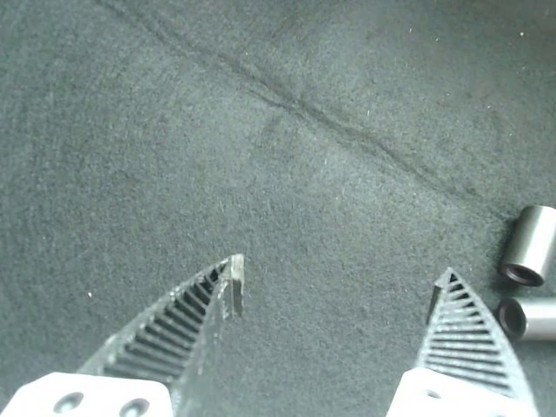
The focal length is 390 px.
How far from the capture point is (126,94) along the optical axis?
7.38 inches

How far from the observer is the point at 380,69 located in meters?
0.21

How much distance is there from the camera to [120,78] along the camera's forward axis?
19.0 cm

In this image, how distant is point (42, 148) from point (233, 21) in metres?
0.12

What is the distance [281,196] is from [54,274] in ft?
0.33

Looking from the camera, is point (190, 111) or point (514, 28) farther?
point (514, 28)

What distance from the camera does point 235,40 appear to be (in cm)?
20.7

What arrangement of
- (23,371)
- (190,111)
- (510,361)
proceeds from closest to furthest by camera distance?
1. (510,361)
2. (23,371)
3. (190,111)

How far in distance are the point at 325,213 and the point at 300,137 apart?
1.58 inches

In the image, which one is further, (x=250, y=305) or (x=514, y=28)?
(x=514, y=28)

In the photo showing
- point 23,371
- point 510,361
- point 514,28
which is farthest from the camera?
point 514,28

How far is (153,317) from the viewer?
0.09 meters

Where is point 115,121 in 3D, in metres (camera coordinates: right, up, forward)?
(-0.071, 0.038, 0.182)

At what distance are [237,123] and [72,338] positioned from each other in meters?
0.12

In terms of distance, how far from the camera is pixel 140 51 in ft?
0.65

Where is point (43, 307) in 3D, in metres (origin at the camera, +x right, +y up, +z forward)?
(-0.087, -0.040, 0.153)

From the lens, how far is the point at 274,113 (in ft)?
0.64

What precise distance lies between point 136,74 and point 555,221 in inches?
8.19

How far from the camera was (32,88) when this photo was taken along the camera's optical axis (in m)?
0.18

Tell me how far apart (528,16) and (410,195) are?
0.16 meters

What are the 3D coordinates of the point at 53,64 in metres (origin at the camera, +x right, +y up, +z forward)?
(-0.102, 0.066, 0.187)

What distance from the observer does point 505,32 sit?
23.9 cm

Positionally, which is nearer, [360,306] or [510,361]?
[510,361]
